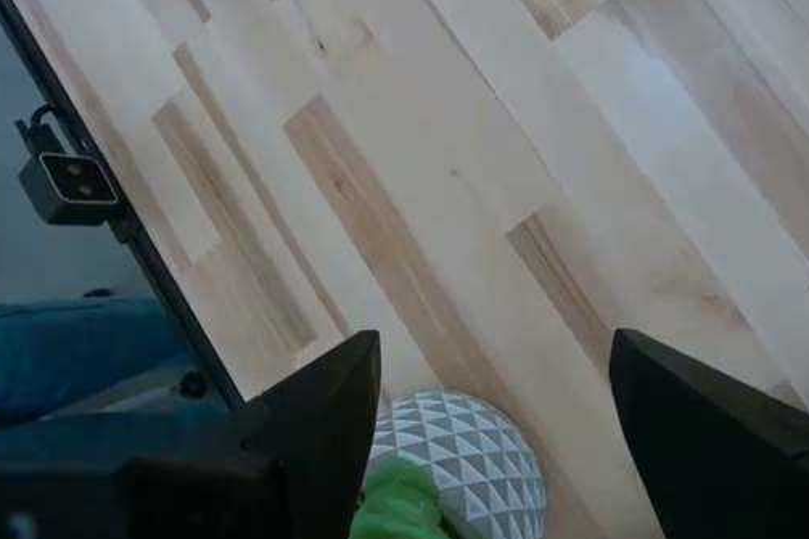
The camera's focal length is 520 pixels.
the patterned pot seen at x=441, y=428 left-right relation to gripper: left
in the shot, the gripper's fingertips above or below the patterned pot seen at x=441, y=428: above
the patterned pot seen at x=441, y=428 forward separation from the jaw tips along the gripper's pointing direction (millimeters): 127
